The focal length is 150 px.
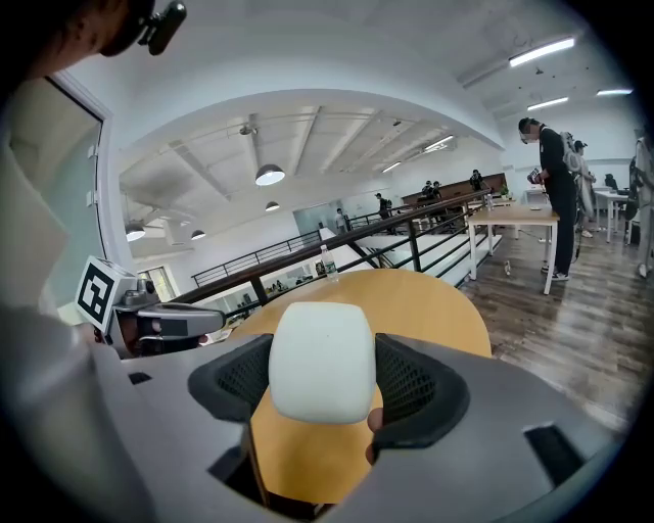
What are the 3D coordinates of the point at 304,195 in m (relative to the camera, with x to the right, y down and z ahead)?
(-0.916, -2.572, 6.074)

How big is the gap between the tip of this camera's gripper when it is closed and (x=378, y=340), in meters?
0.046

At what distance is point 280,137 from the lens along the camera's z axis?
3277 mm

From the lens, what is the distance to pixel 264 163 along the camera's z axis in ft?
13.759

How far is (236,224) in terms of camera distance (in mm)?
5441

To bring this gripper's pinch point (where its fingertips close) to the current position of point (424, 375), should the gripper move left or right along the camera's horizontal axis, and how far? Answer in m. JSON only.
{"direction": "right", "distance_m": 0.045}

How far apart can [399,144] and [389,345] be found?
21.782 feet

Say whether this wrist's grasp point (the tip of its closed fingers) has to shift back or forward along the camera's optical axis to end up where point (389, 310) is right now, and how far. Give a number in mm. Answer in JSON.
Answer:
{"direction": "forward", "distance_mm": 401}

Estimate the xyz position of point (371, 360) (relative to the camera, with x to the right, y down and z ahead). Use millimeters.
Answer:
(24, 53, 70)

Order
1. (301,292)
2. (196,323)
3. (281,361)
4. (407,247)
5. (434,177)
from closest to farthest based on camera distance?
1. (281,361)
2. (196,323)
3. (301,292)
4. (407,247)
5. (434,177)

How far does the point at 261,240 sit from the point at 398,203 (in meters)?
6.352

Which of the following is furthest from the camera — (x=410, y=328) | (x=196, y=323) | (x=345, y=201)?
(x=345, y=201)

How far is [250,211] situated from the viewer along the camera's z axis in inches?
218.75

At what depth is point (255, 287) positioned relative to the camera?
925 millimetres

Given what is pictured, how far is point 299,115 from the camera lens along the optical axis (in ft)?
7.656

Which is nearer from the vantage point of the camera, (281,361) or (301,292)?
(281,361)

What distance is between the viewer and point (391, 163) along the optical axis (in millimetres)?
5730

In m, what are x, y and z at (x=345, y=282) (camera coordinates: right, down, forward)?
(0.110, 0.138, 0.851)

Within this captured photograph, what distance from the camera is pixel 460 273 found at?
1.598 metres

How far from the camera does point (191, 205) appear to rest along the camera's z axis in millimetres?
4164

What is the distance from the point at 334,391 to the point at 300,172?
21.628 ft

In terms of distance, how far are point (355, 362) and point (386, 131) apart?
5728mm

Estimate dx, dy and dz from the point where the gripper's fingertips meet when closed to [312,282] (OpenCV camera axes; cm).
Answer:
(-8.6, 11.1, 90.7)

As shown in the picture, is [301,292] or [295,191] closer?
[301,292]

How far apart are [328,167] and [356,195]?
1.904 m

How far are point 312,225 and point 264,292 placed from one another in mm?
5743

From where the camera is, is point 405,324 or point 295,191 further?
point 295,191
